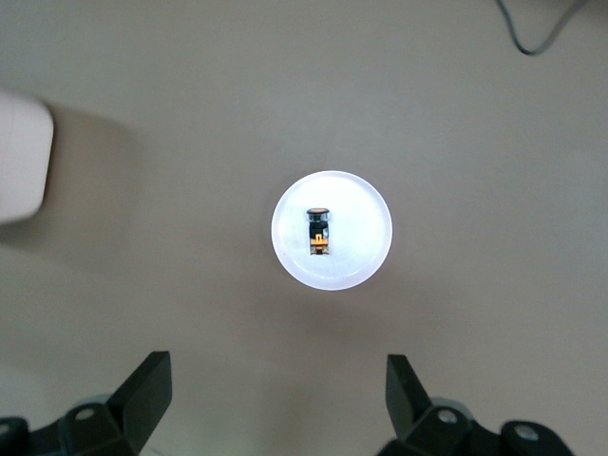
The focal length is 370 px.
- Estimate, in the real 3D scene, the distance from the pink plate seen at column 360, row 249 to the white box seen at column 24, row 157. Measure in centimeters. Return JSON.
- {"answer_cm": 52.2}
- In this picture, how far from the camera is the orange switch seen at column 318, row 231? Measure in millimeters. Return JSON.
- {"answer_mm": 547}
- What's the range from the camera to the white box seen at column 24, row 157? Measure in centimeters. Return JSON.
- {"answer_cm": 53.8}
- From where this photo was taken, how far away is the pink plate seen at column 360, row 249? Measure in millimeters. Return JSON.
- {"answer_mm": 578}
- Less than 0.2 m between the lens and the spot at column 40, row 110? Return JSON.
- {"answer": false}
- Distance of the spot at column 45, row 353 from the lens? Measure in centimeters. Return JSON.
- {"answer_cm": 65.3}
